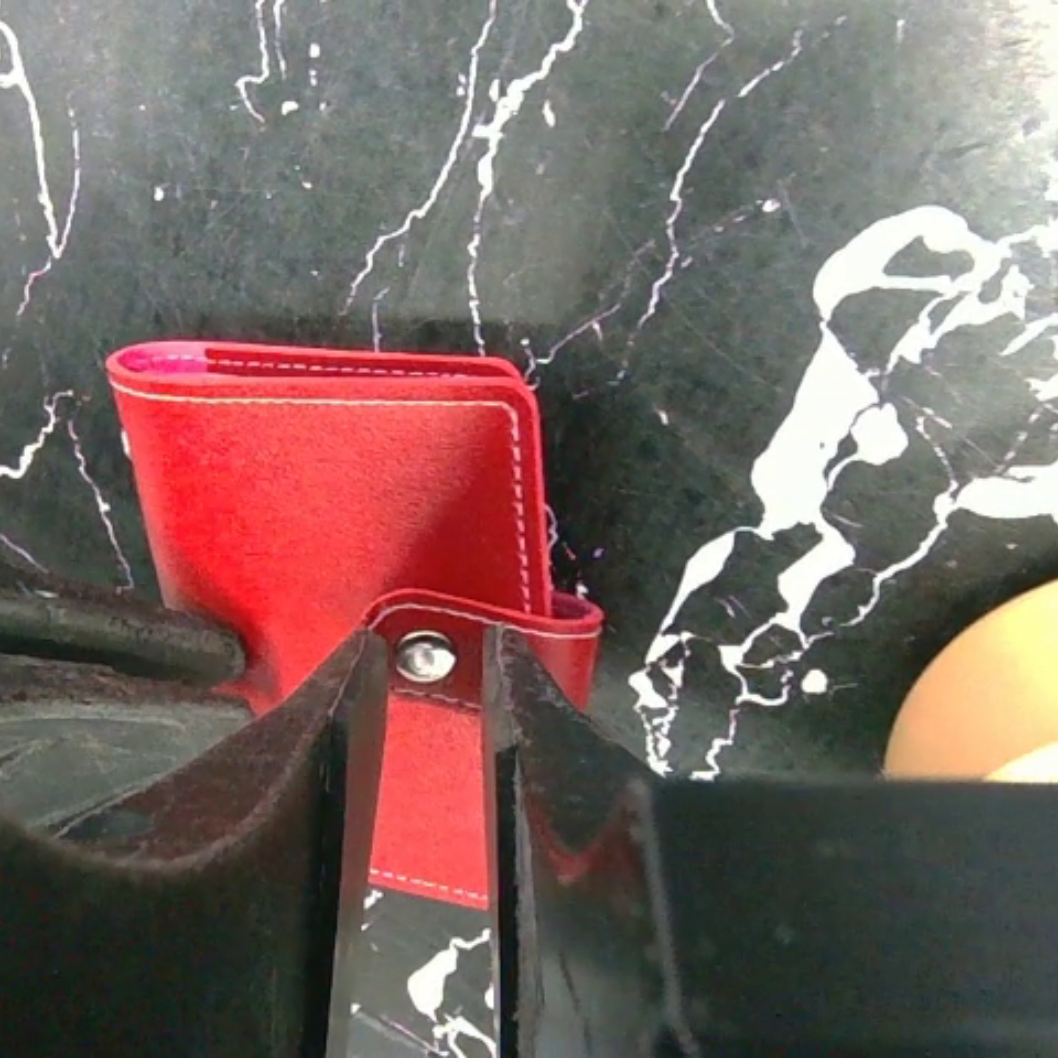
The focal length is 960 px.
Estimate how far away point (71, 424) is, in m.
0.19
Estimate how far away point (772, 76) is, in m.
0.12
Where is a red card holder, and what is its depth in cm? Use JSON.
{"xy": [336, 468], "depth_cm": 15.0}
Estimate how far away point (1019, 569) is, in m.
0.14
